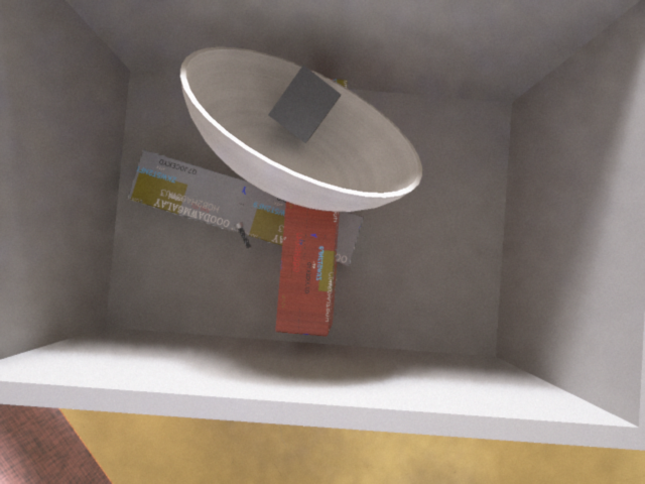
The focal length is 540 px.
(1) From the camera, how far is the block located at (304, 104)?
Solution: 14 inches from the camera.
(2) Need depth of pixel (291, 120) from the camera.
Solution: 14 inches.
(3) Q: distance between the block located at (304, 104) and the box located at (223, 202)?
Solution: Best guess: 6 inches.
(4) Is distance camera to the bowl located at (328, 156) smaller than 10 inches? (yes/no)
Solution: No.
